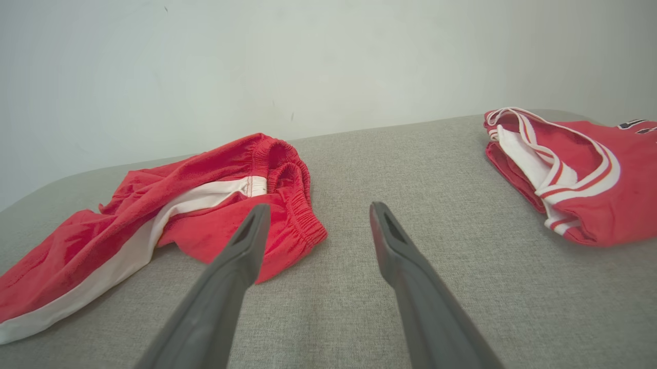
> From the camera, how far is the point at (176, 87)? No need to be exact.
~54 centimeters
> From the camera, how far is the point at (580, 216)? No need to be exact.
~16 centimeters
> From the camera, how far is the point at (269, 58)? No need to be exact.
~50 centimeters
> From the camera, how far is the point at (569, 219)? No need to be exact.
~17 centimeters
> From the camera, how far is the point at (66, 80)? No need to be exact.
~54 centimeters
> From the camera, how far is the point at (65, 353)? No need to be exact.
~17 centimeters
